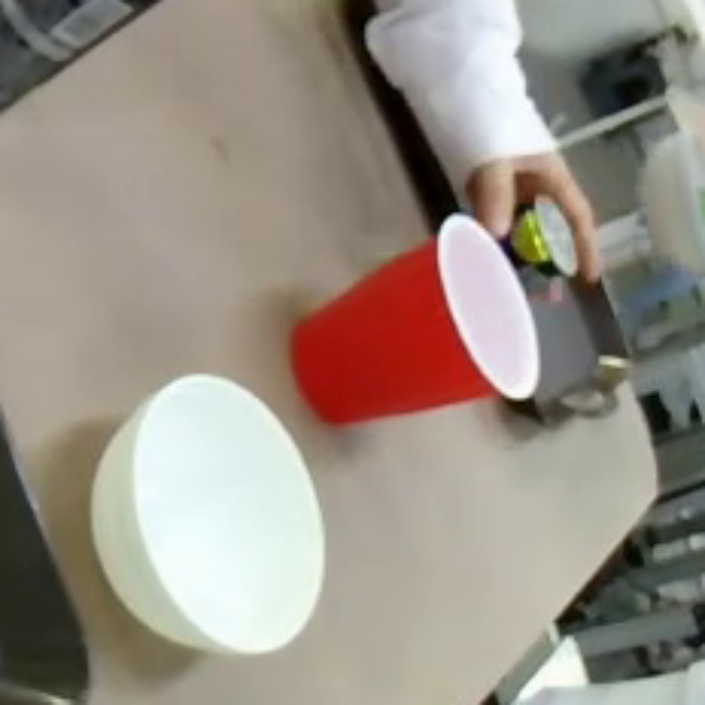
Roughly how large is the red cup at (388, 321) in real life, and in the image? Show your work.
Real size ≈ 12.8 cm
Opposite edges: (294, 336), (525, 301)
Apparent size = √((525 − 294)² + (336 − 301)²) = 234 px
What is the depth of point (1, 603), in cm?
38.4
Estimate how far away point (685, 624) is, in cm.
251.0
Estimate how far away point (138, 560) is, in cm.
39.2
